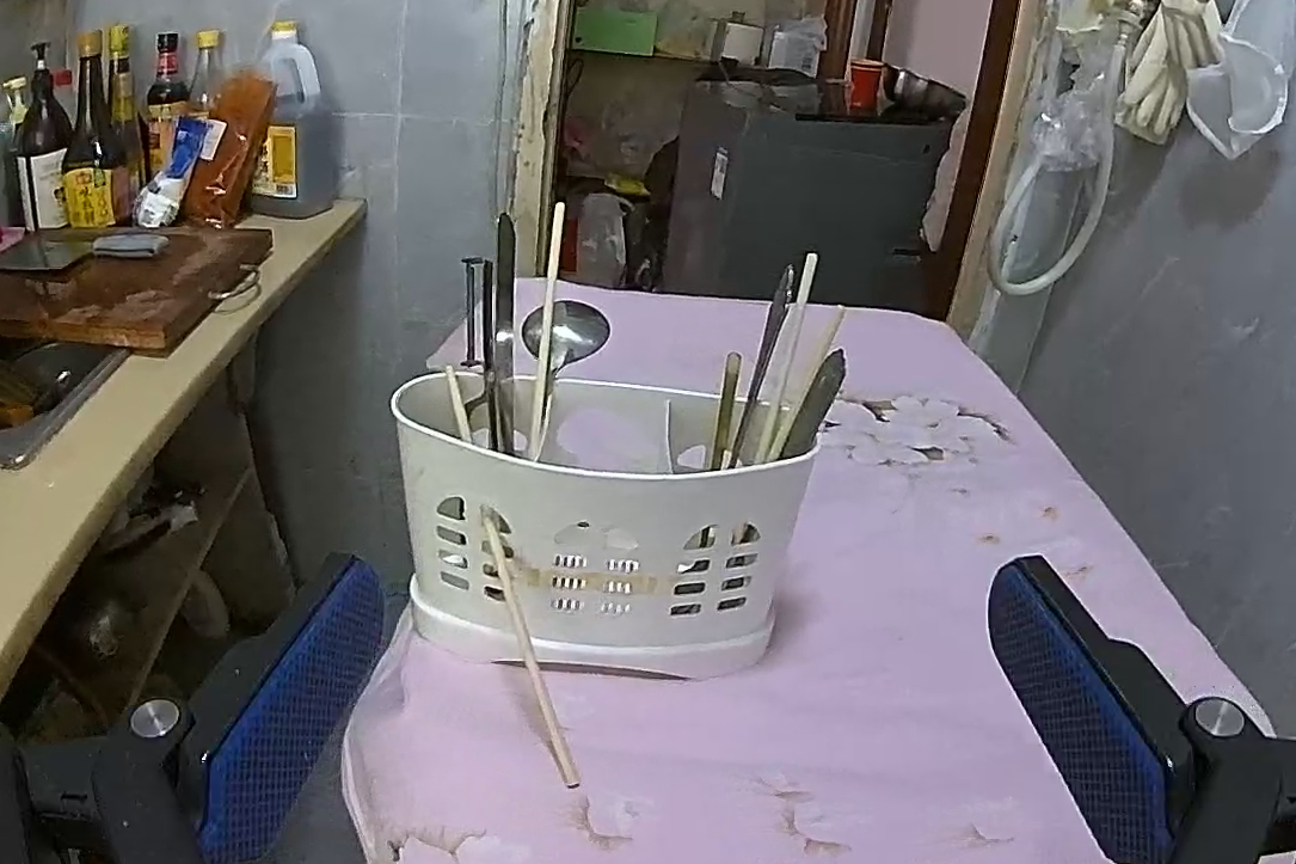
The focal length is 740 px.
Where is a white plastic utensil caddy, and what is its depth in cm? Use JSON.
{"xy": [649, 568], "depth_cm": 30.9}
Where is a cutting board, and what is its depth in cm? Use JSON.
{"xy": [137, 304], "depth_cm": 52.6}
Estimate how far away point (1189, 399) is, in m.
0.791
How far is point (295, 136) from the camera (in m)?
0.794
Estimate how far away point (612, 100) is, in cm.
206.5
